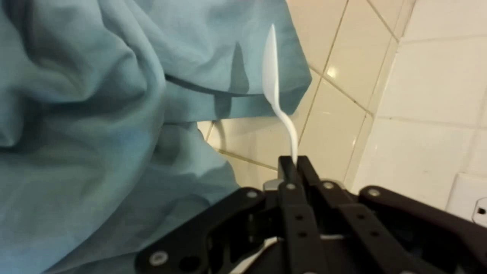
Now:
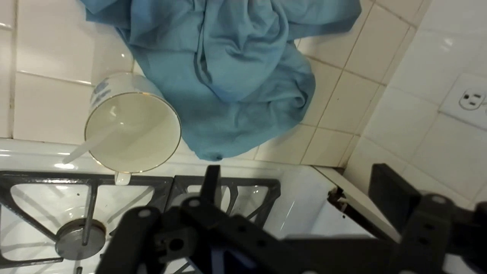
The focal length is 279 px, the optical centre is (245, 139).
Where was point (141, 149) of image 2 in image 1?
out of view
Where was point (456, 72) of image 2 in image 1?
[450, 174]
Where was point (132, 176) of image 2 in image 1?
out of view
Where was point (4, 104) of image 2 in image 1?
out of view
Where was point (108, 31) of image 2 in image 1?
out of view
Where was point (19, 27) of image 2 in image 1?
out of view
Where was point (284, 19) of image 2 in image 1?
[151, 62]
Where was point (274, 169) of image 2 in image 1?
out of view
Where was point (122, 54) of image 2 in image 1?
out of view
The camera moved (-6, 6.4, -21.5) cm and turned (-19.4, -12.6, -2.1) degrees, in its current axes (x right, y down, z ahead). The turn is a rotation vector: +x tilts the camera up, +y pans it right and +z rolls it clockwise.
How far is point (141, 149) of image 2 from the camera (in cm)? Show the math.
In image 1: out of view, so can't triangulate
Depth ≈ 29.6 cm
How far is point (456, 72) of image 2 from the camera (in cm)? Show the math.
In image 1: (450, 174)
Lens distortion: small
Without the rotation = (450, 174) rotated by (19.4, 12.6, 2.1) degrees = (568, 86)
Parallax in x = 568 - 456 = 112 px
Pixels from centre = 568 - 245 = 323 px
Depth = (focal length · move right - pixels from centre · move ahead) / parallax = (279 · (-6) - 323 · (-21.5)) / 112 = (-1674 - (-6944.5)) / 112 = 5270.5 / 112 = 47.1 cm
